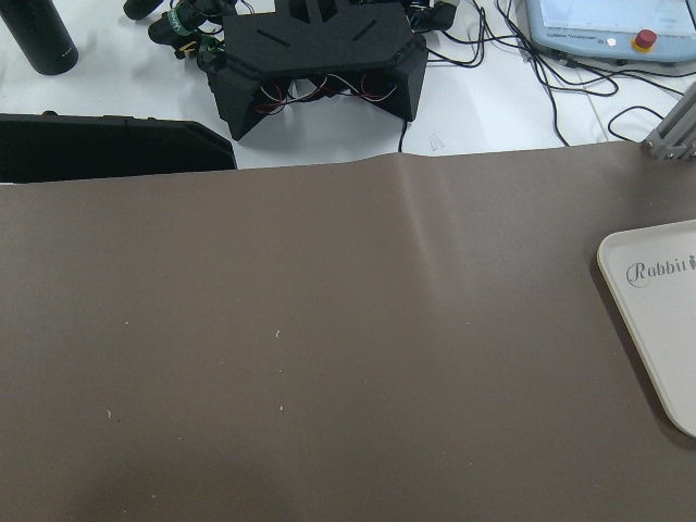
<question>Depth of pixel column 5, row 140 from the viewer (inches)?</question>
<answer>Its depth is about 22.1 in.</answer>
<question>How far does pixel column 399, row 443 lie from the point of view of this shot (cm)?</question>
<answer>It's 45.5 cm away.</answer>
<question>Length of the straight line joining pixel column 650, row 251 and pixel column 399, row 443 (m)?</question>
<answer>Just about 0.349 m.</answer>
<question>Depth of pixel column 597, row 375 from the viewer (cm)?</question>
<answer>Approximately 49.1 cm.</answer>
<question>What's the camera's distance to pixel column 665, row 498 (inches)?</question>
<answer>Around 17.5 in.</answer>
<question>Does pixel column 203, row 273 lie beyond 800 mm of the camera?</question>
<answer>no</answer>
